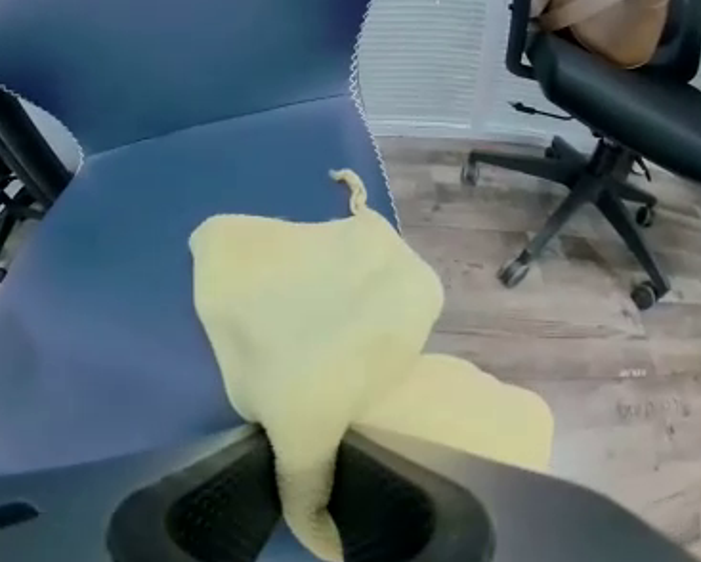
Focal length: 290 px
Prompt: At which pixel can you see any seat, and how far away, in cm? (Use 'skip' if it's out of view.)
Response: (104, 295), 15.5 cm

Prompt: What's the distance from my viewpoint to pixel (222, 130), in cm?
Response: 25.9 cm.

